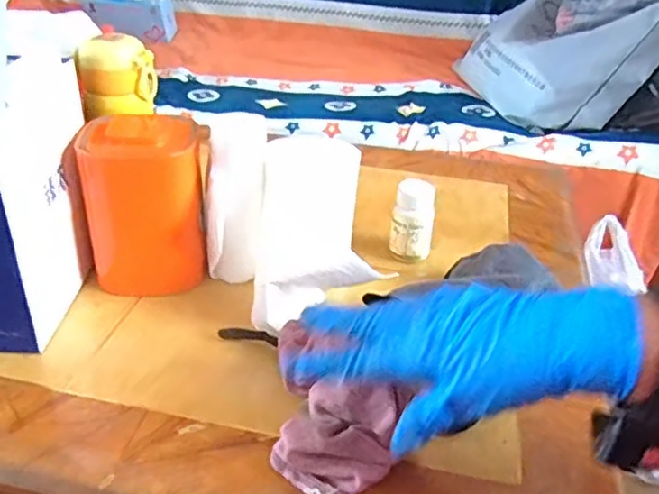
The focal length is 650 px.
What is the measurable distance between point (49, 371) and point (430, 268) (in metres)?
0.37

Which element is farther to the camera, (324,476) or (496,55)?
(496,55)

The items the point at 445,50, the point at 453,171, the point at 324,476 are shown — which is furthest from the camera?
the point at 445,50

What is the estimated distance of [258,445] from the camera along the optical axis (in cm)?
46.5

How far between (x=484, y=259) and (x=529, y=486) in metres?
0.22

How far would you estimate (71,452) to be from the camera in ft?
1.50

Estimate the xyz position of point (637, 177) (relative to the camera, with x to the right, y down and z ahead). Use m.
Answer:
(0.561, -0.127, 1.173)

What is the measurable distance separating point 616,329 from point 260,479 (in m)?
0.25

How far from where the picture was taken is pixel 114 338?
55.3 cm

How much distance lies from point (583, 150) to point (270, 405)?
0.92 m

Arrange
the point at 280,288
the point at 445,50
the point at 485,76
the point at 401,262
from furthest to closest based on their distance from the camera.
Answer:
the point at 445,50
the point at 485,76
the point at 401,262
the point at 280,288

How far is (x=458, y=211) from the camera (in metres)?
0.79

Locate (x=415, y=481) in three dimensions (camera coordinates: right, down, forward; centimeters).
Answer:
(5.9, 16.3, 44.8)

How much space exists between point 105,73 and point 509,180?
52.3cm

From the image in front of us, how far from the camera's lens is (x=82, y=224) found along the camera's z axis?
1.906ft

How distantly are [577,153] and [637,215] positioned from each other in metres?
0.16

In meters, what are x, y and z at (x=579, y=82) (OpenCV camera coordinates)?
(0.459, -0.302, 1.185)

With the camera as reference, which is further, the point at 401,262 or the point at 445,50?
the point at 445,50

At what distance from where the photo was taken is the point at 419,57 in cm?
156.5

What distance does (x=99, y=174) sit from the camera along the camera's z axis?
0.56 meters

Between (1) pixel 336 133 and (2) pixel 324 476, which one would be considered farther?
(1) pixel 336 133

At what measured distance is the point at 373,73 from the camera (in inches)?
61.65

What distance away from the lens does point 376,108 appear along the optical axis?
1341mm
